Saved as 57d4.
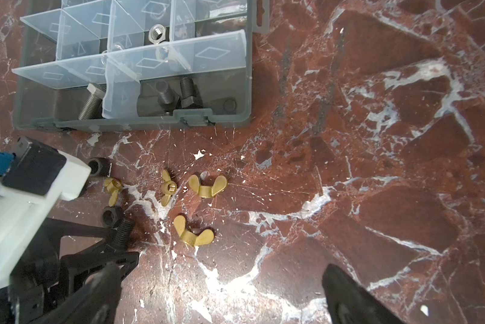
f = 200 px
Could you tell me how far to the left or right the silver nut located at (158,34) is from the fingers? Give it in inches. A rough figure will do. left: 3
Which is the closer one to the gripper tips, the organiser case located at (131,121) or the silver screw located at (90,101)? organiser case
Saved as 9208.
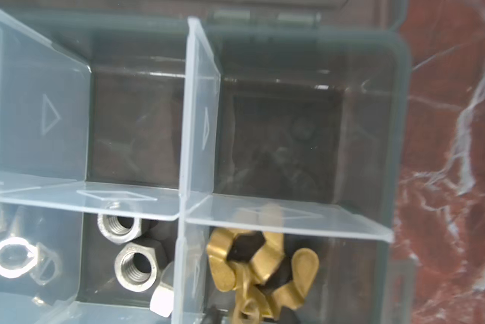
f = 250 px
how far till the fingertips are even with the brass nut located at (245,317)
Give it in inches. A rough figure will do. 1
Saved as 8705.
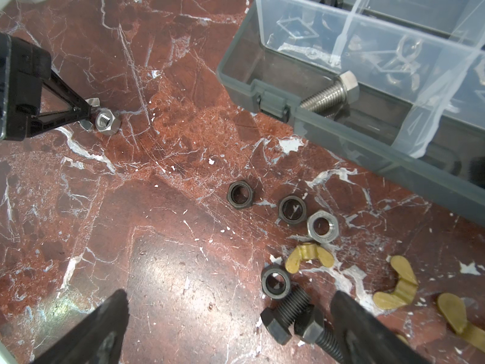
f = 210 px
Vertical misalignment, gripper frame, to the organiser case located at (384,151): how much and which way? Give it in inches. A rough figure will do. up: 2
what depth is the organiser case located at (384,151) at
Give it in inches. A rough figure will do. 5
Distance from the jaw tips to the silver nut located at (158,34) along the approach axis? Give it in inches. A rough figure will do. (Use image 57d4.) 10
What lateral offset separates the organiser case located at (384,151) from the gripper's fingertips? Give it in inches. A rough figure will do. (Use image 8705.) right: 4
